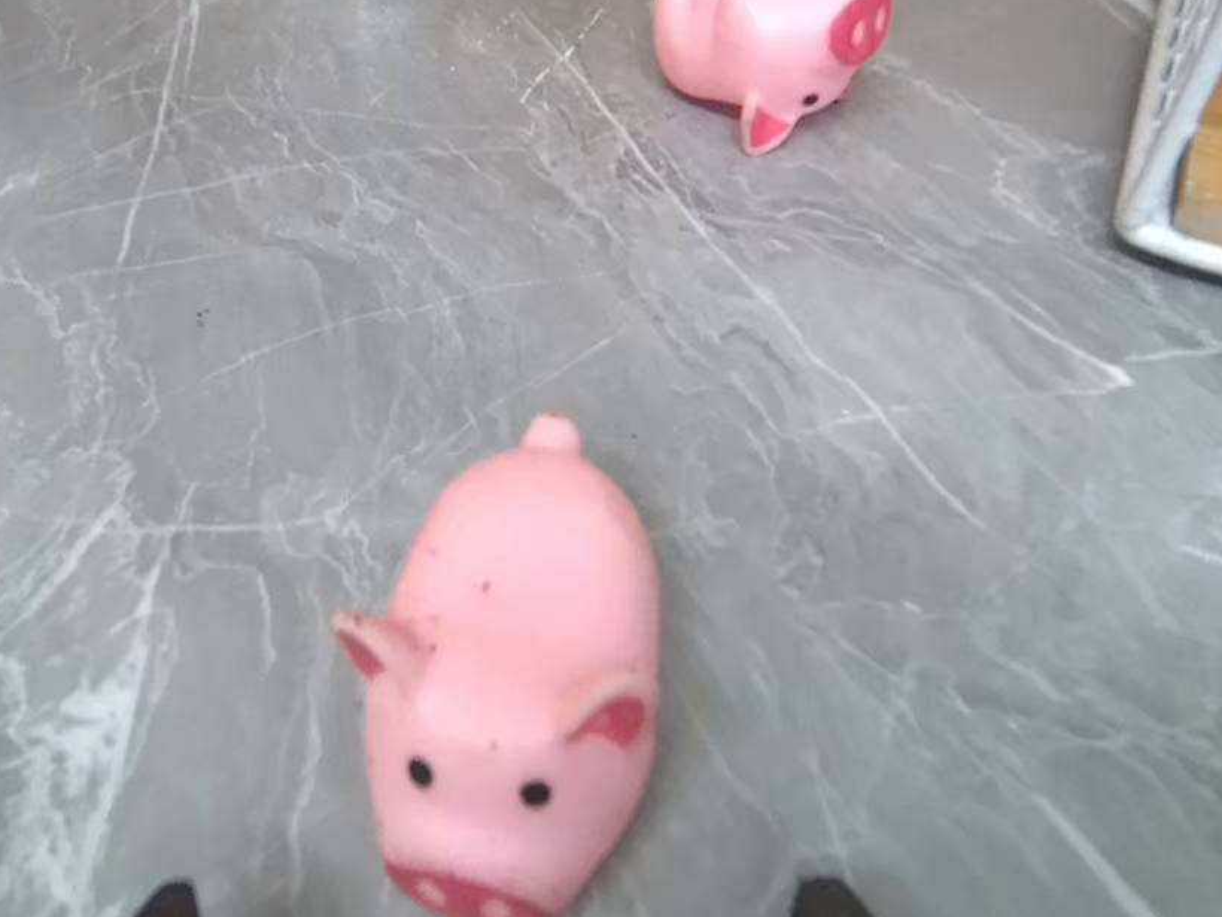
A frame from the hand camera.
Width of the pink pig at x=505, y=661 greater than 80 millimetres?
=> no
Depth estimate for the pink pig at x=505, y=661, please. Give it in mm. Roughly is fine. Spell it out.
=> ninety-nine millimetres
